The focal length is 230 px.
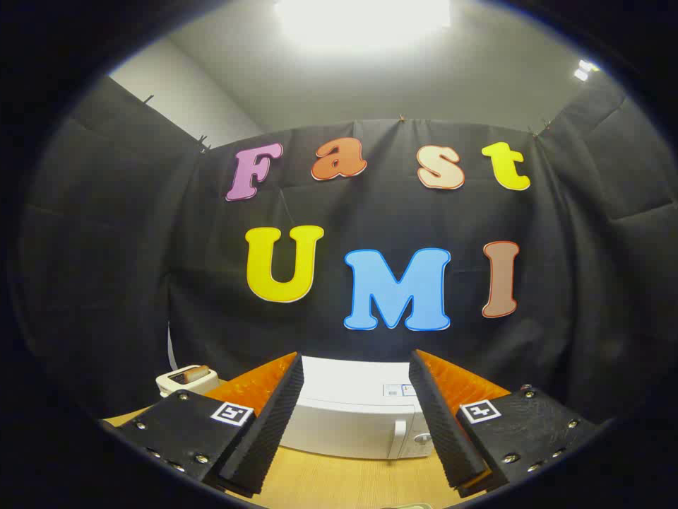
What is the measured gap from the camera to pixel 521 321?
1.916 feet

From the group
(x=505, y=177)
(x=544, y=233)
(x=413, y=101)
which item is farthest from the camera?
(x=413, y=101)

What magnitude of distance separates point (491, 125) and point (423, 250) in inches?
32.70

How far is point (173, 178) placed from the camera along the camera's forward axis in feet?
2.76

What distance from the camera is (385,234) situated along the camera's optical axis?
28.96 inches

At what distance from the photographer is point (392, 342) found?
2.172 ft

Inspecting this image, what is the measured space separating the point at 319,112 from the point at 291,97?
1.169 ft

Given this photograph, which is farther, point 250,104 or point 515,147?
point 250,104

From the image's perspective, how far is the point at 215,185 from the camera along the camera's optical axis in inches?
37.18

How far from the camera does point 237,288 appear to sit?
0.81 meters

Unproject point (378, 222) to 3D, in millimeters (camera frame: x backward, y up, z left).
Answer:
(-751, 123, -128)

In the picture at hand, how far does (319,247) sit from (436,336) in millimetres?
509

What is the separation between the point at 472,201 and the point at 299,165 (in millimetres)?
690

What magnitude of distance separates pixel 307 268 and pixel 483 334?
644 millimetres

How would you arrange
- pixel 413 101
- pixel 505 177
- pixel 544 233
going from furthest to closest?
pixel 413 101, pixel 505 177, pixel 544 233

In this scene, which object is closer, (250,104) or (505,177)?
(505,177)

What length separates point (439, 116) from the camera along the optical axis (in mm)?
1703

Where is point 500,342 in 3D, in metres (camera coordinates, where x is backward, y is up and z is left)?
(-0.590, -0.340, -0.541)

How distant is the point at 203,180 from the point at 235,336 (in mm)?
851

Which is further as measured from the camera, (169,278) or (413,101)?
(413,101)

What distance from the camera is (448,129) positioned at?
31.19 inches

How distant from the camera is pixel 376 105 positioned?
5.748 feet

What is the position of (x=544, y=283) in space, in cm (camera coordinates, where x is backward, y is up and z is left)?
(-57.9, -11.2, -73.4)
